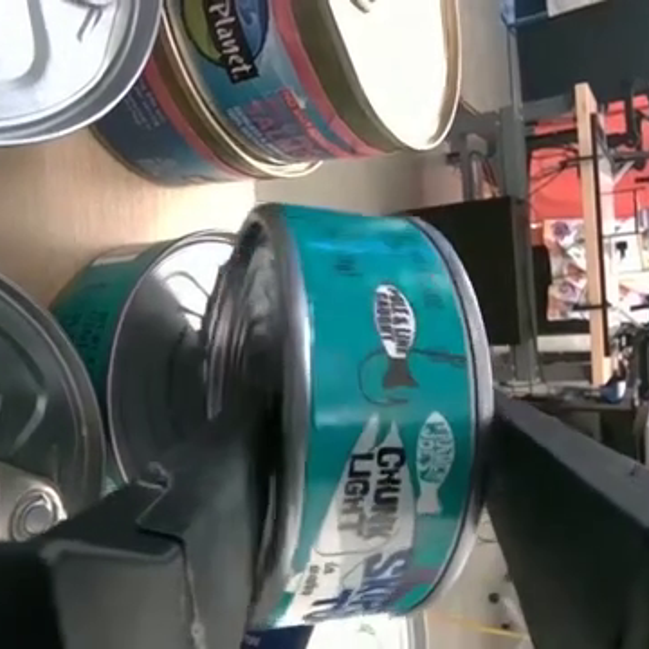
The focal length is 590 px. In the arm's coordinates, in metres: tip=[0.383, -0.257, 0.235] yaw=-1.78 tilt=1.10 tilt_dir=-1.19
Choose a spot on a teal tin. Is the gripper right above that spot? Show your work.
Teal tin: pixel (370, 415)
Going straight down, the gripper lands at: (158, 418)
Gap right in the picture ≈ -0.022 m, after correcting for the viewing angle (in raw pixels, the point is right of the landing spot)
Gap up in the picture ≈ 0.001 m
Picture right, in the arm's axes = (cos(yaw), sin(yaw)) = (cos(-1.78), sin(-1.78)) = (-0.208, -0.978)
Picture up, in the arm's axes = (-sin(yaw), cos(yaw)) = (0.978, -0.208)
Move = gap right × picture right + gap up × picture up = -0.022 × (-0.208, -0.978) + 0.001 × (0.978, -0.208) = (0.006, 0.021) m
New position = tip + move = (0.383, -0.257) + (0.006, 0.021) = (0.389, -0.236) m
Distance to move = √(0.006² + 0.021²) = 0.022 m
Lined up (within 0.02 m)? 0.022 ≥ 0.02, so no
